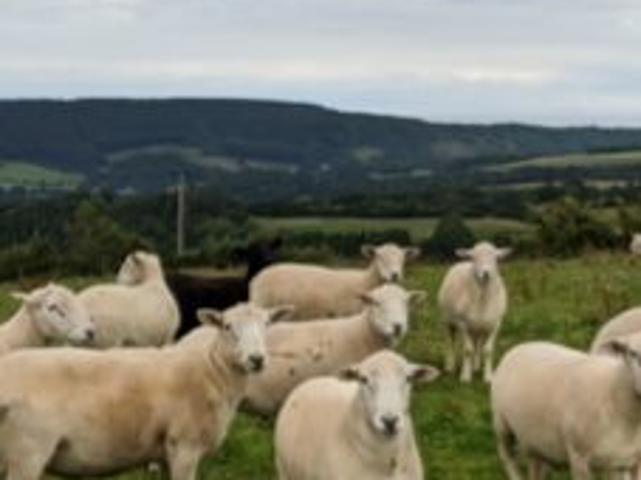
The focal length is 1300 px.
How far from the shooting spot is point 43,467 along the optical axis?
35.4 feet

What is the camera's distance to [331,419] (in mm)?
9756

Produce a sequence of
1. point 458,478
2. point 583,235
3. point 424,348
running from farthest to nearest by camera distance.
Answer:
point 583,235, point 424,348, point 458,478

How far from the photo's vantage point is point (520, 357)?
12108mm

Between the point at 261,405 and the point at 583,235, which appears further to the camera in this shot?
the point at 583,235

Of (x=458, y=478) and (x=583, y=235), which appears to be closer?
(x=458, y=478)

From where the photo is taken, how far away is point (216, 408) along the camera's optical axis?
37.7 feet

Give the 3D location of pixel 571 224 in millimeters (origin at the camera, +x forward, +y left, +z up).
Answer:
(57948, -11288, 719)

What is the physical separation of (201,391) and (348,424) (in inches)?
91.2

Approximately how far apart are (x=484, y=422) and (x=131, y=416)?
5331 millimetres

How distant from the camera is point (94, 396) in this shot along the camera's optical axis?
1098 centimetres

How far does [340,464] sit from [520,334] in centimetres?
1118

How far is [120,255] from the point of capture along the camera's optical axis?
5823 centimetres

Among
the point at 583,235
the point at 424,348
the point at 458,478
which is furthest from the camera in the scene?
the point at 583,235

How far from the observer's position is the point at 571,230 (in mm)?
57691

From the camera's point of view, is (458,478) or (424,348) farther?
(424,348)

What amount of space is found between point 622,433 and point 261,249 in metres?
13.0

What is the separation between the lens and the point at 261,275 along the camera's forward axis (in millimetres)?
20158

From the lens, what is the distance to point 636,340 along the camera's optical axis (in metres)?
10.2

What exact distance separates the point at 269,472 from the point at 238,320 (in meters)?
3.18

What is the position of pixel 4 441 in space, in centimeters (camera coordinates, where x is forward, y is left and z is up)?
(1074, 248, -161)

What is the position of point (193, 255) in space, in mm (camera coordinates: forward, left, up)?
(50054, 4676, -613)

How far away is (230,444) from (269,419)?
568mm
